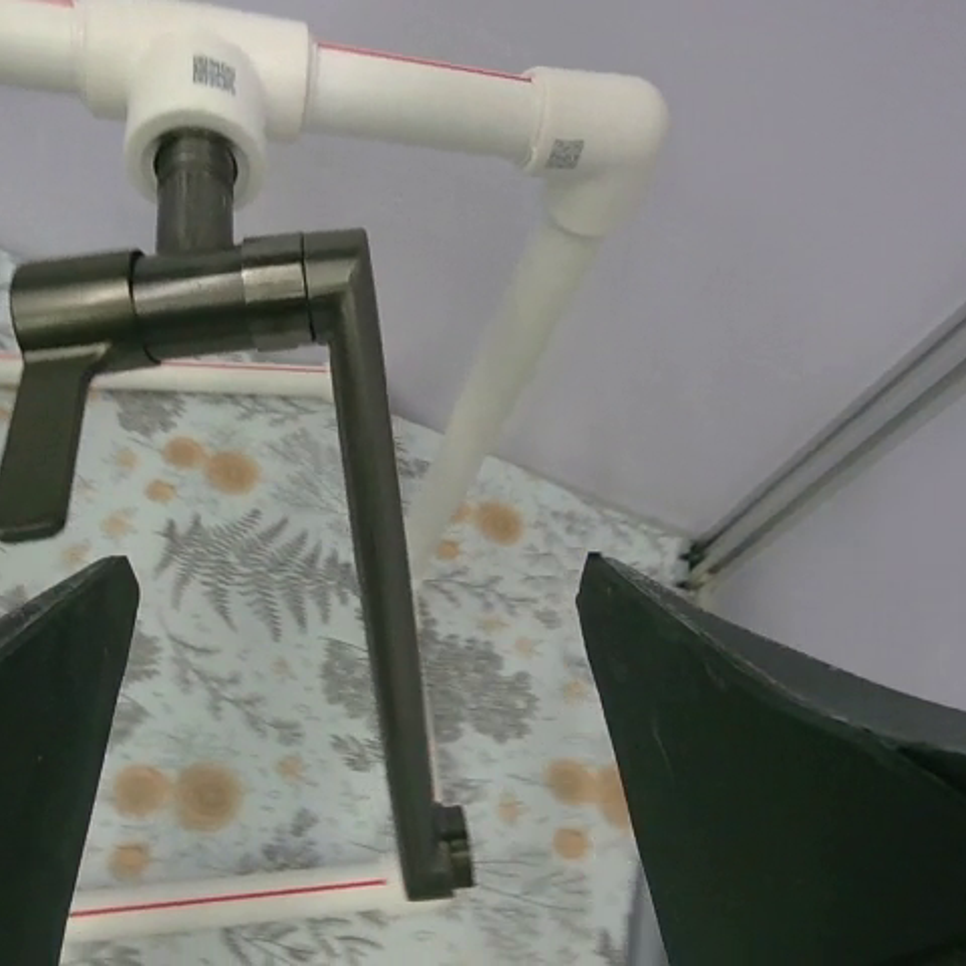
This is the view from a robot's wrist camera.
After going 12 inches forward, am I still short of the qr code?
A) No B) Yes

A

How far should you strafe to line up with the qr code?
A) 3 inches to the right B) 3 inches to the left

A

